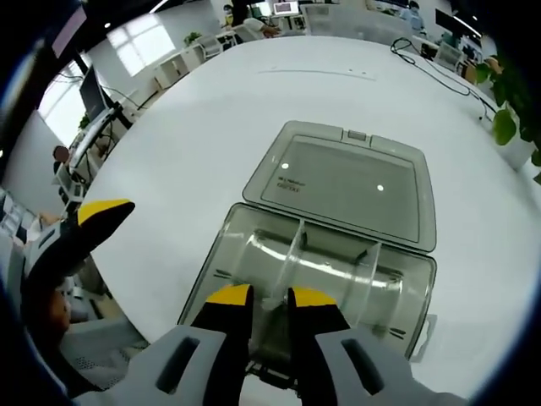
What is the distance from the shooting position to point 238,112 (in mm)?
282

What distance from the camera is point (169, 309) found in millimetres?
151

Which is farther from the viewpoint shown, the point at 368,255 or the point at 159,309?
the point at 159,309

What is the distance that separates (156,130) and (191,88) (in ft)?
0.704

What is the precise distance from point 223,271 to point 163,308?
0.103 metres

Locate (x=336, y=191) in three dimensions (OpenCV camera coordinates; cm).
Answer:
(5.4, -1.3, 14.1)

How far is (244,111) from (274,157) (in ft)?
0.549

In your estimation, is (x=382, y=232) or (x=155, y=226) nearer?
(x=382, y=232)

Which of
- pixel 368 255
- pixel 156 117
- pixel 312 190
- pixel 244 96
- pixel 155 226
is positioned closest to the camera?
pixel 368 255

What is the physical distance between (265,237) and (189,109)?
0.369 metres

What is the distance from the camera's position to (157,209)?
8.66 inches

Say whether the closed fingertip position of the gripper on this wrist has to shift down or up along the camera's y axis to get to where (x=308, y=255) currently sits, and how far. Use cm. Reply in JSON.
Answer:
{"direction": "up", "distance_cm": 2.0}

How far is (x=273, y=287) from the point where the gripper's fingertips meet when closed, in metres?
0.019

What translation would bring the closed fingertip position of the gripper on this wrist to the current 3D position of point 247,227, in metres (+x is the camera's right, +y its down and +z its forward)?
(-0.025, -0.044, 0.029)

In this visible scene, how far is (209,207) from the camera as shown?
198 millimetres

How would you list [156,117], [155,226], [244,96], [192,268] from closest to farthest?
1. [192,268]
2. [155,226]
3. [244,96]
4. [156,117]

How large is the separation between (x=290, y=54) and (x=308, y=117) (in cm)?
40.7

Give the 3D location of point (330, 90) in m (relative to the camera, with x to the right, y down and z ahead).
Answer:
(0.110, -0.214, 0.264)

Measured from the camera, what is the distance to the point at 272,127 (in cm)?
24.0

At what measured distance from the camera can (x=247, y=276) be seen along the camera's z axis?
0.500 ft

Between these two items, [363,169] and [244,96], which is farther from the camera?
[244,96]

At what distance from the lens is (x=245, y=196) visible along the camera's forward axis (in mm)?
146

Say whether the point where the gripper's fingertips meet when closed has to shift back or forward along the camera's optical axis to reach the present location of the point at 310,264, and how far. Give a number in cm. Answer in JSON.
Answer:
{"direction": "forward", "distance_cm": 2.0}

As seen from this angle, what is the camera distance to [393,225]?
116 millimetres

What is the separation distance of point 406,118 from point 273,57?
0.451m

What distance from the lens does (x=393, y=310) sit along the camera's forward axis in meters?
0.107

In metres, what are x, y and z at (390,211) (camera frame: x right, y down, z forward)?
(0.097, 0.004, 0.123)
